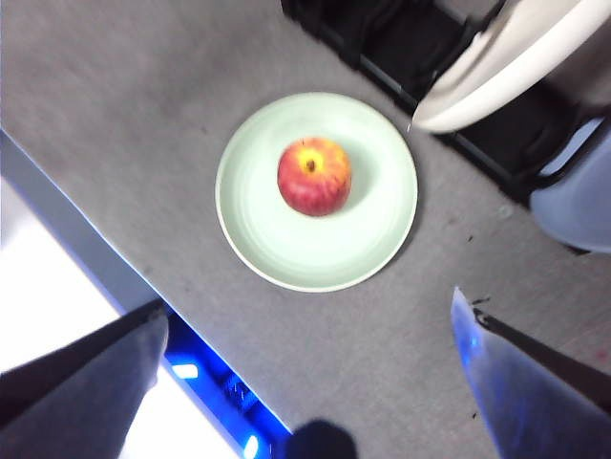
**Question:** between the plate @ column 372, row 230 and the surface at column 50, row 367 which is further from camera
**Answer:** the plate @ column 372, row 230

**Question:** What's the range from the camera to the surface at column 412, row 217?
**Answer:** about 41.6 centimeters

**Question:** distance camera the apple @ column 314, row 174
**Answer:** about 38.1 centimeters

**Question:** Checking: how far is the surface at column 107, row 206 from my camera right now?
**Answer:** about 45.8 centimeters

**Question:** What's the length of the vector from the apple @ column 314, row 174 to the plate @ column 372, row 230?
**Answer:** about 9.3 centimeters

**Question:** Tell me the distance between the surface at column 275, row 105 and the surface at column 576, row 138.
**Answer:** about 30.3 centimeters

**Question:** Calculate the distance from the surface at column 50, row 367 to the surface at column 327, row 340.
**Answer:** about 35.3 centimeters

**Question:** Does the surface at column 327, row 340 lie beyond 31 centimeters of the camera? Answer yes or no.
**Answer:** yes

